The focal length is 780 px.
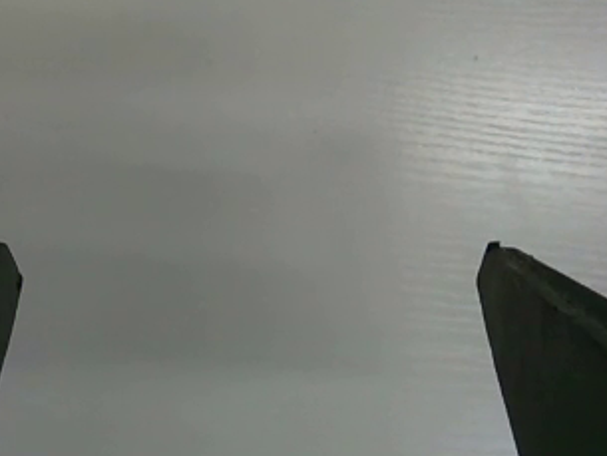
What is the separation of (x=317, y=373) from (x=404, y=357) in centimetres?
3.2

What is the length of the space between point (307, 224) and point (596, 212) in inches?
4.02

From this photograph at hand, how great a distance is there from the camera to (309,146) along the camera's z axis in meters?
0.278

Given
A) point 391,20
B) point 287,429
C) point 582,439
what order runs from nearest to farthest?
point 582,439, point 391,20, point 287,429

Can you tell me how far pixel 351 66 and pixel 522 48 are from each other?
60 mm

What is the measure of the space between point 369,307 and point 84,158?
0.382 ft

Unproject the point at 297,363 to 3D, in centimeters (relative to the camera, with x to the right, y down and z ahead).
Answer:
(-0.2, 4.9, 28.9)

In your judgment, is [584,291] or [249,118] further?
[249,118]

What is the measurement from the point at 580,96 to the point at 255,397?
6.23 inches

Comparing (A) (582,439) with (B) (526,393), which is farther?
(B) (526,393)

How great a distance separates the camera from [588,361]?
10.1cm

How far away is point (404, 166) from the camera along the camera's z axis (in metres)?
0.278

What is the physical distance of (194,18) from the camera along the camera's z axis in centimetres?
27.2

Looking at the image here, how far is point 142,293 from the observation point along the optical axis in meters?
0.287

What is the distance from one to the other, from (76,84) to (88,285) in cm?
7.4

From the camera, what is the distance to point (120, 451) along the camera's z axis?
29.5 centimetres

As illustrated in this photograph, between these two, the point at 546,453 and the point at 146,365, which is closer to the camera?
the point at 546,453

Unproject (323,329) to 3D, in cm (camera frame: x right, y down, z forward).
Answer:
(0.7, 3.6, 28.7)

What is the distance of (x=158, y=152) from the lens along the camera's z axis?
27.9 cm

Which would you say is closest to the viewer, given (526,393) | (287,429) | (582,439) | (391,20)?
(582,439)

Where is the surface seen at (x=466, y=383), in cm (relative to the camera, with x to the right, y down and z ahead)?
(5.9, 5.6, 28.9)

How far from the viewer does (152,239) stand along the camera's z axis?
28.4cm

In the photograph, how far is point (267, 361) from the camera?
28.9cm
